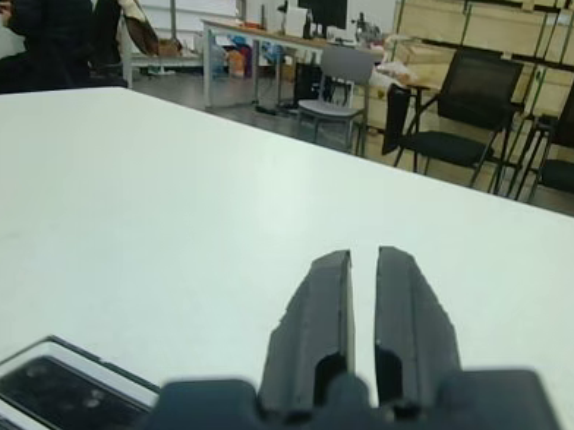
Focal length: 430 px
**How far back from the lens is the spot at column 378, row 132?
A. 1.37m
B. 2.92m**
B

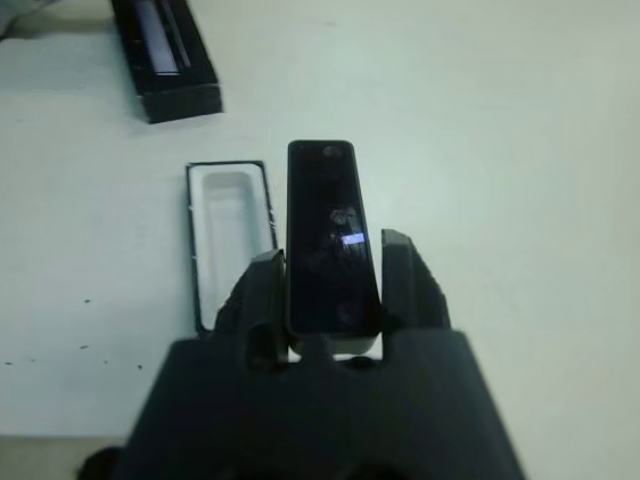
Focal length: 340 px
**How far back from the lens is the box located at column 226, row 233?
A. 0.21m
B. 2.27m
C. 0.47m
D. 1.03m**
A

